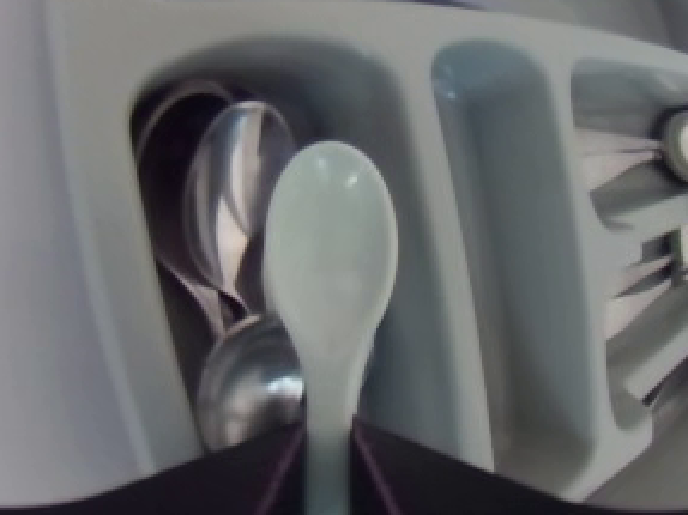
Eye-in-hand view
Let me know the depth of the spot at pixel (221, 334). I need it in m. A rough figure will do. 0.11 metres
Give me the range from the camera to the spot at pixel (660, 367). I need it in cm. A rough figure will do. 22 centimetres
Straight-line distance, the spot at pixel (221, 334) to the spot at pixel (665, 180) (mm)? 259 millimetres
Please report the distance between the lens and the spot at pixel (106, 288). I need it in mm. 86 millimetres
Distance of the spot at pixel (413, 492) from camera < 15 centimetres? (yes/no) yes
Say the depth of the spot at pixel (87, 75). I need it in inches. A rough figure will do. 3 inches
